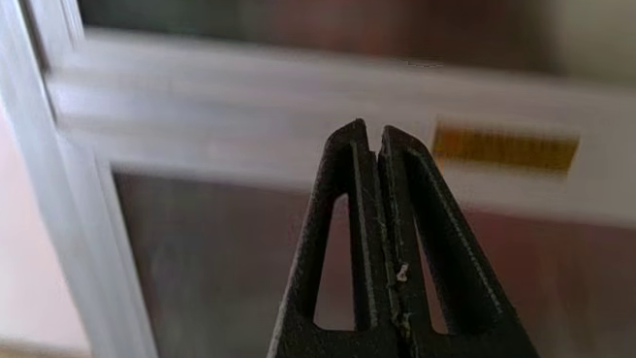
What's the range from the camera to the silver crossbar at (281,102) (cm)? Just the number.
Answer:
40.5
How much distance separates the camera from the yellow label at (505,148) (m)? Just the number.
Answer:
0.406
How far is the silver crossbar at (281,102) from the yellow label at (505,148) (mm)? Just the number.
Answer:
147
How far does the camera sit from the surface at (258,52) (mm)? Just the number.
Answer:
387
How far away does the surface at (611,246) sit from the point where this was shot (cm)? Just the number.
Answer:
45.4
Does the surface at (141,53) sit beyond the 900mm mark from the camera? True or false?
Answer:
false
